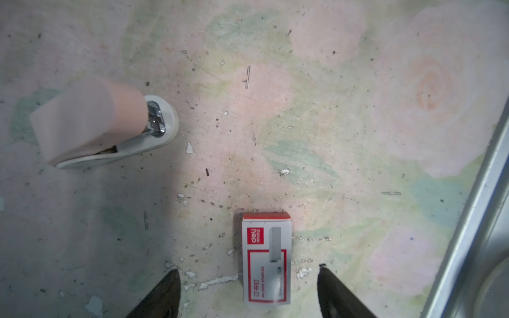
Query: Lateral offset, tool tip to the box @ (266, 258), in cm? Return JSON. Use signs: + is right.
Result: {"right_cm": 1.2}
